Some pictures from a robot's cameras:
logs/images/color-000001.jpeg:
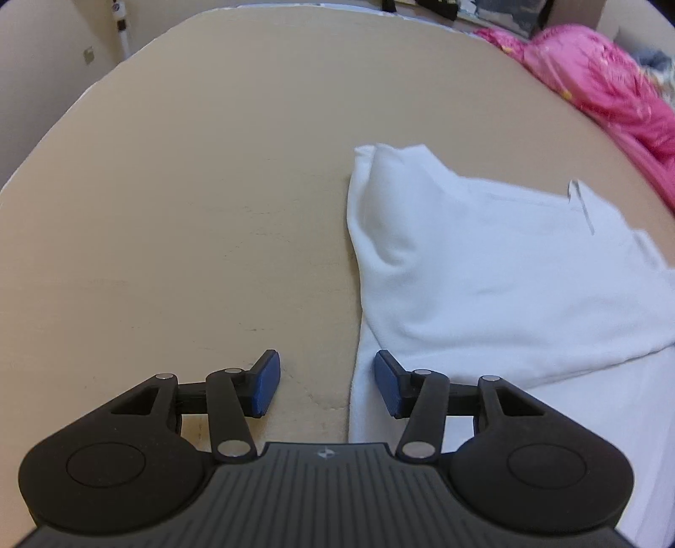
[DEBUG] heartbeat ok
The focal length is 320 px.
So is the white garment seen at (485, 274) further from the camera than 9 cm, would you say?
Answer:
yes
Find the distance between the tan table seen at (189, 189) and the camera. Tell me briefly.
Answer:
Depth: 24.6 cm.
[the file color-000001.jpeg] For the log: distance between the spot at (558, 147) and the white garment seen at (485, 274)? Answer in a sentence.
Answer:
My estimate is 42.0 cm.
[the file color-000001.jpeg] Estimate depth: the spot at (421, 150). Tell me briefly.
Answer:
About 27.2 cm from the camera.
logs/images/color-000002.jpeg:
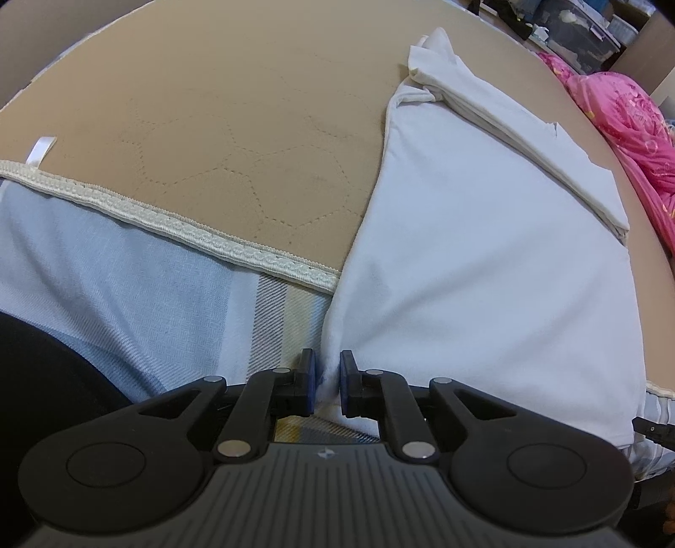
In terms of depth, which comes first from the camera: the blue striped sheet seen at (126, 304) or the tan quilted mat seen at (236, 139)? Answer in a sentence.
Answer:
Pretty sure it's the blue striped sheet.
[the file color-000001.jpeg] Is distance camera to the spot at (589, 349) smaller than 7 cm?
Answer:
no
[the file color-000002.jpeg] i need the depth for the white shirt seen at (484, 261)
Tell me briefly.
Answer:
20.5 cm, roughly.
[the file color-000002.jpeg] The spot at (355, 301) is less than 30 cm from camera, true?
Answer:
yes
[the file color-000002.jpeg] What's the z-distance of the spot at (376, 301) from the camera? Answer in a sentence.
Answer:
It's roughly 16.5 cm from the lens.
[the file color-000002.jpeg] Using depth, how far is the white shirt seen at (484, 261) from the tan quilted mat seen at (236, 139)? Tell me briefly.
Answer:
Straight line: 20.0 cm.
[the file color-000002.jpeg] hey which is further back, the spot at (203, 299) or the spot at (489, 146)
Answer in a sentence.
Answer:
It would be the spot at (489, 146).
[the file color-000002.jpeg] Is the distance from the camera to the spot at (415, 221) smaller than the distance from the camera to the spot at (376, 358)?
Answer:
no
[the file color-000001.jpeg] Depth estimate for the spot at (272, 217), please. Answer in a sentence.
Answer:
The spot at (272, 217) sits about 23.6 cm away.
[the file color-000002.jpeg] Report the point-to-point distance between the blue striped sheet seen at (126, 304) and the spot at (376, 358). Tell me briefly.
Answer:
Roughly 13.3 cm.
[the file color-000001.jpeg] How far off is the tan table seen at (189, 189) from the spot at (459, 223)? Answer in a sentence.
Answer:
That's roughly 22.7 cm.
